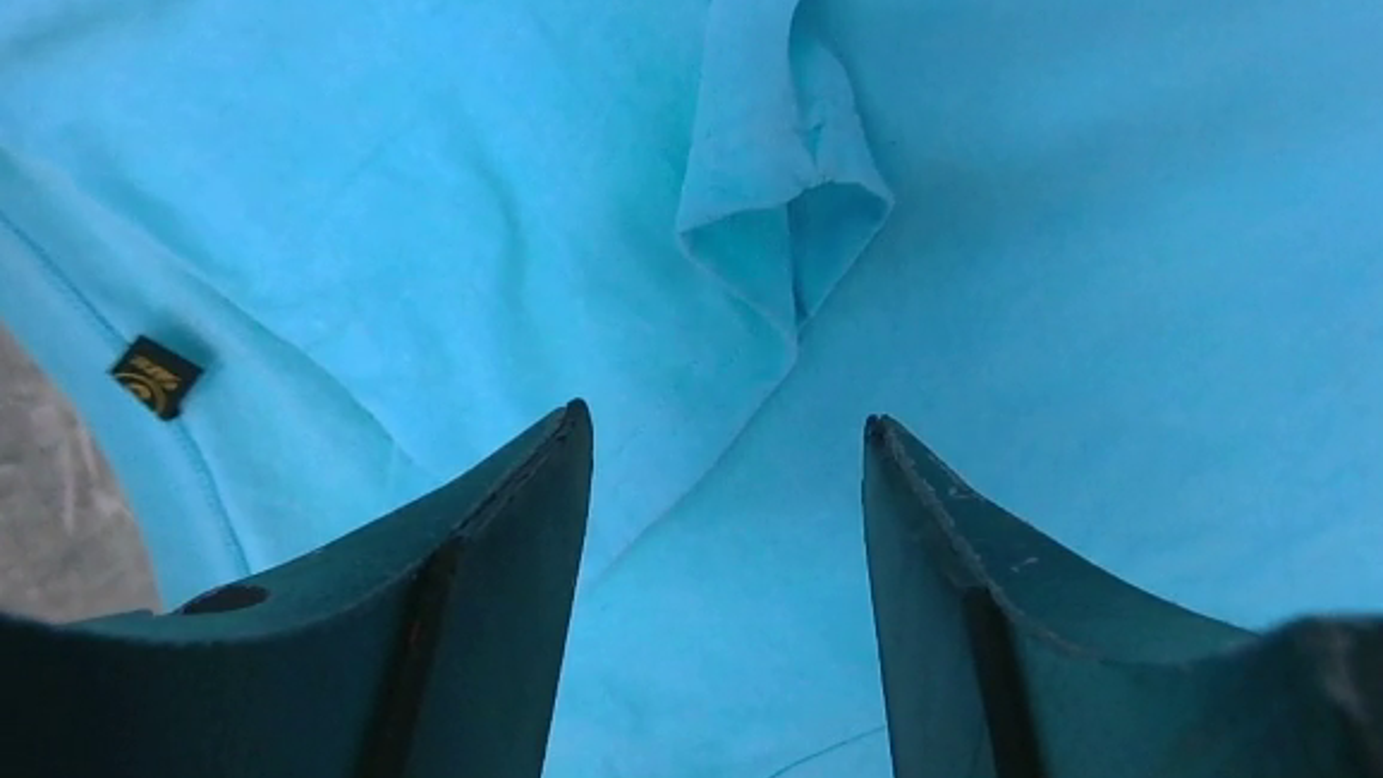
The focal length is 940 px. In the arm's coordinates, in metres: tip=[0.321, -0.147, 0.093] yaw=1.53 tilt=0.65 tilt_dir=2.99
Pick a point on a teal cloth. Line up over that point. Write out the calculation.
Teal cloth: pixel (443, 89)
Going straight down, the gripper lands at: (713, 318)
Offset right in the picture ≈ -0.061 m
Offset up in the picture ≈ 0.054 m
Picture right, in the arm's axes = (cos(yaw), sin(yaw)) = (cos(1.53), sin(1.53)) = (0.041, 0.999)
Picture up, in the arm's axes = (-sin(yaw), cos(yaw)) = (-0.999, 0.041)
Move = offset right * picture right + offset up * picture up = -0.061 * (0.041, 0.999) + 0.054 * (-0.999, 0.041) = (-0.056, -0.059) m
Goal = tip + move = (0.321, -0.147) + (-0.056, -0.059) = (0.265, -0.206) m
Length of the move = sqrt((-0.056)^2 + (-0.059)^2) = 0.081 m
Lined up before moving (within 0.02 m)? 0.081 >= 0.02, so no
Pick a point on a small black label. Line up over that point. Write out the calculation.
Small black label: pixel (151, 369)
Going straight down, the gripper lands at: (713, 318)
Offset right in the picture ≈ -0.132 m
Offset up in the picture ≈ -0.010 m
Picture right, in the arm's axes = (cos(yaw), sin(yaw)) = (cos(1.53), sin(1.53)) = (0.041, 0.999)
Picture up, in the arm's axes = (-sin(yaw), cos(yaw)) = (-0.999, 0.041)
Move = offset right * picture right + offset up * picture up = -0.132 * (0.041, 0.999) + (-0.010) * (-0.999, 0.041) = (0.005, -0.132) m
Goal = tip + move = (0.321, -0.147) + (0.005, -0.132) = (0.326, -0.279) m
Length of the move = sqrt(0.005^2 + (-0.132)^2) = 0.132 m
Lined up before moving (within 0.02 m)? 0.132 >= 0.02, so no
